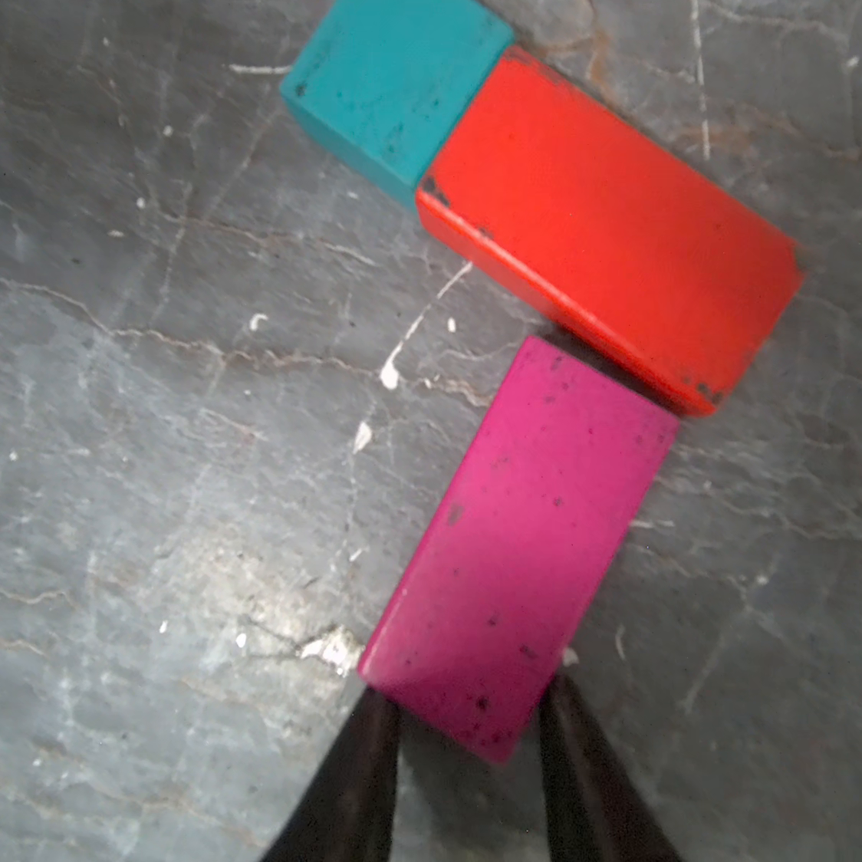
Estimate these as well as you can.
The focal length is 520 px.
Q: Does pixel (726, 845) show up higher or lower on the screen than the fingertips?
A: lower
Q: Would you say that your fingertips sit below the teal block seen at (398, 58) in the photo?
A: yes
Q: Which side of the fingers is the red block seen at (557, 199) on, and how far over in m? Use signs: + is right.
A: 0.012
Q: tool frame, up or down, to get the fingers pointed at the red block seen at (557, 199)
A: up
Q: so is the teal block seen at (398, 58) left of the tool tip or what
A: yes
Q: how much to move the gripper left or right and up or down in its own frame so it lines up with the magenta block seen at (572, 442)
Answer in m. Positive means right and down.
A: [0.015, -0.046]
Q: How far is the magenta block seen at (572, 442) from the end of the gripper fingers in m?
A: 0.049
